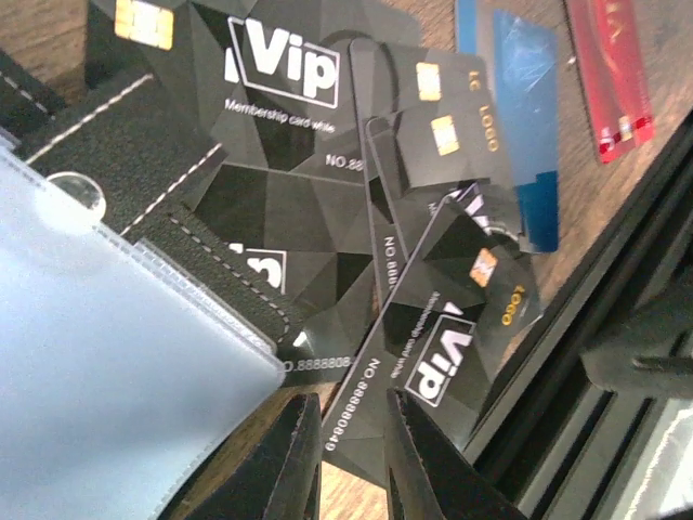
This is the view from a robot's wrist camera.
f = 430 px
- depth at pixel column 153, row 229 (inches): 3
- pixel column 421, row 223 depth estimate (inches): 5
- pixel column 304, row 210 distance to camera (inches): 4
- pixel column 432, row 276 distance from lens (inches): 5
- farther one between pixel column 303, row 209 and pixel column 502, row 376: pixel column 502, row 376
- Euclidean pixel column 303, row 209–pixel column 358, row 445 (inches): 3
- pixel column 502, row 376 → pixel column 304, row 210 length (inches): 4
